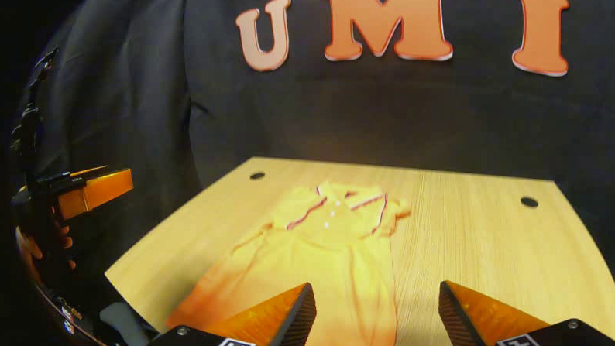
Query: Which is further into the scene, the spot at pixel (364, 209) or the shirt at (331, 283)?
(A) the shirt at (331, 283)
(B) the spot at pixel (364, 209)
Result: B
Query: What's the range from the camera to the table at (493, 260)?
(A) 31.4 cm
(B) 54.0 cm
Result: A
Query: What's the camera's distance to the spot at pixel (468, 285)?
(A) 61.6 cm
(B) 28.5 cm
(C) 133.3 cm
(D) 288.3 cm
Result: B
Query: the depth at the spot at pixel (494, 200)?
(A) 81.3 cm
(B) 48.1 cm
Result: B
